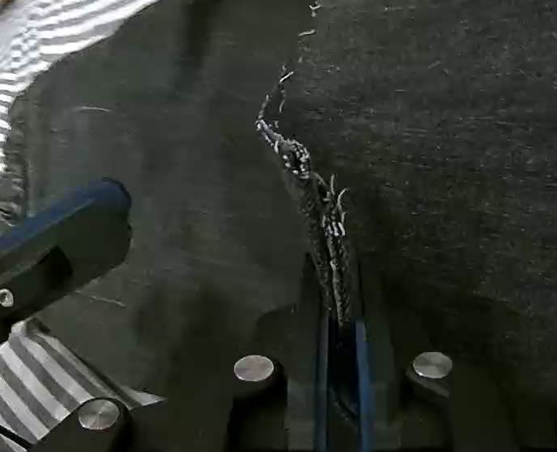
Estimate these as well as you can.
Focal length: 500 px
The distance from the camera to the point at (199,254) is 20 cm.
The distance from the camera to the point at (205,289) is 20 cm.
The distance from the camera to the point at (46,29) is 47 cm.
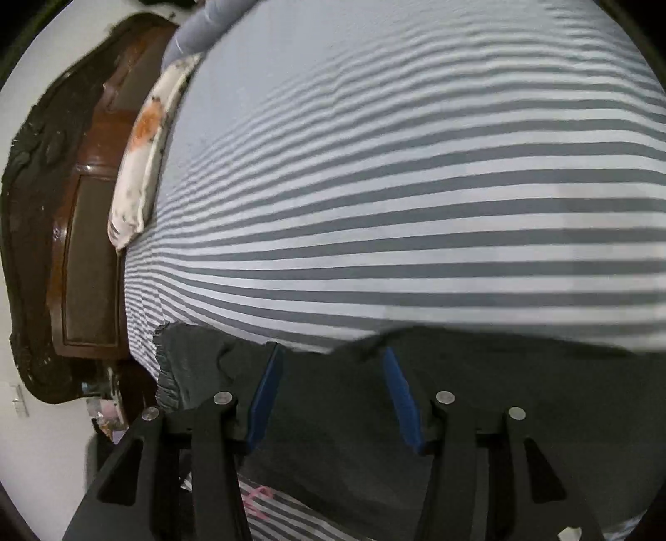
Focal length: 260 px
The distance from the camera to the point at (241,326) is 25 cm.
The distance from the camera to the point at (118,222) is 49 cm.
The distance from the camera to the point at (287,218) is 22 cm.
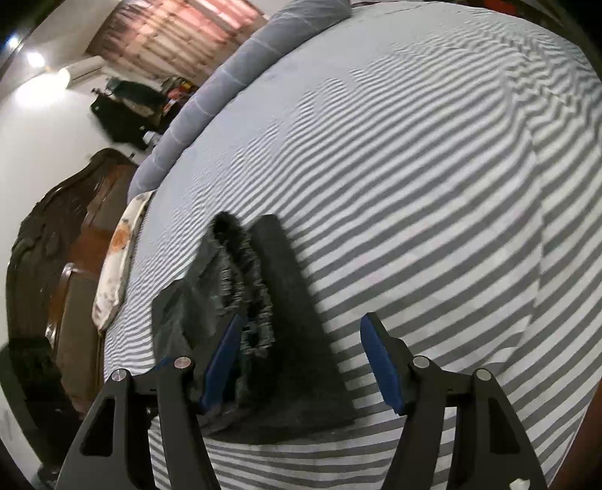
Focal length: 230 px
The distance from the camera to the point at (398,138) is 20 cm.
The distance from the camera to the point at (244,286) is 19 cm.
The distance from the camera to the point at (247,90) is 72 cm.
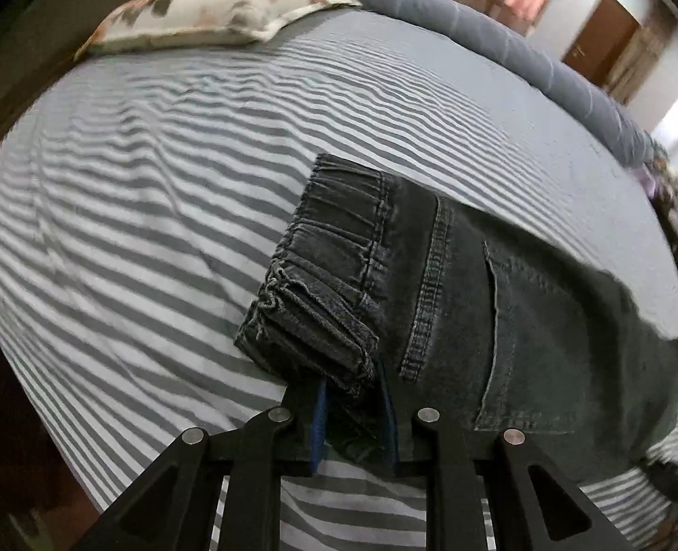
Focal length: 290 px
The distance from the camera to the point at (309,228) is 13 cm.
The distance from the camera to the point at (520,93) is 48 cm.
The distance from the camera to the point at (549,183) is 29 cm.
